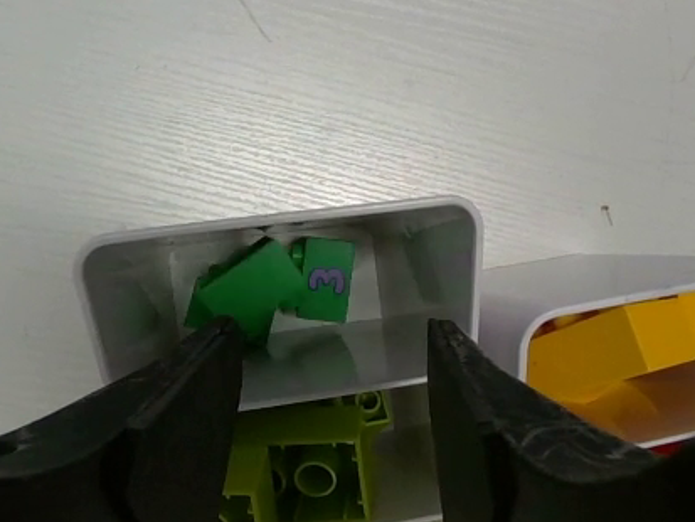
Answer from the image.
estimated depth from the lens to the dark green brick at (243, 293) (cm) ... 22.7
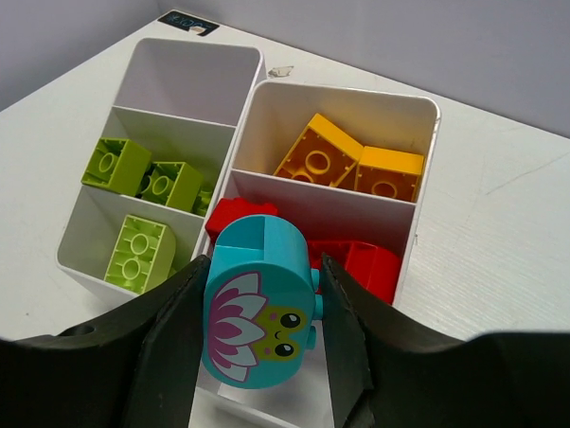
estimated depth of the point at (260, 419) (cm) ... 17.3
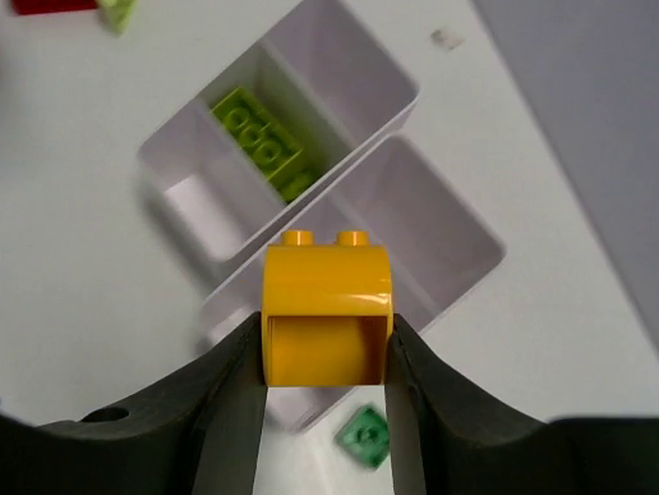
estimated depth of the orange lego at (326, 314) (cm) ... 12.4
